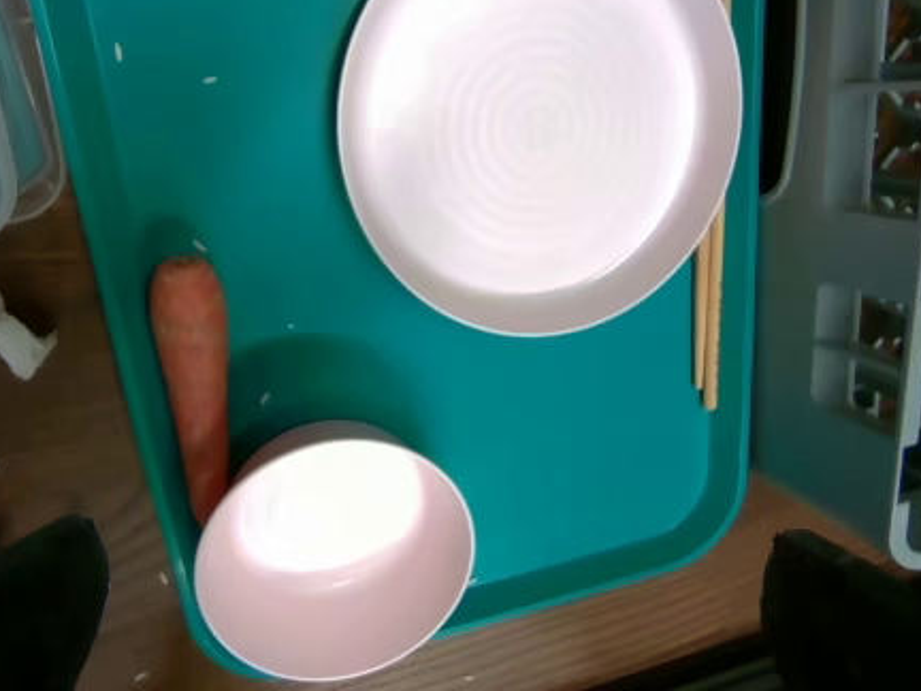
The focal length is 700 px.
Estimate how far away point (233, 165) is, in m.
0.286
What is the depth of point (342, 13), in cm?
28.1
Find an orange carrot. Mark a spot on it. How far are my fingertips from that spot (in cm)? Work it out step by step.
Where the fingertips would meet: at (429, 553), depth ≈ 9.5 cm
Orange carrot: at (186, 286), depth ≈ 26.8 cm
Ahead = object depth − fingertip depth = 26.8 − 9.5 = 17.3 cm
Right of the fingertips ≈ -9.6 cm
Down from the fingertips ≈ -4.2 cm
Total distance = √(ahead² + right² + down²) = √(17.3² + (-9.6)² + (-4.2)²) = 20.2 cm
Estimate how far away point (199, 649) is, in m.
0.347
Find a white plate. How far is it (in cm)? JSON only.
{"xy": [542, 86], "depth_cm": 30.6}
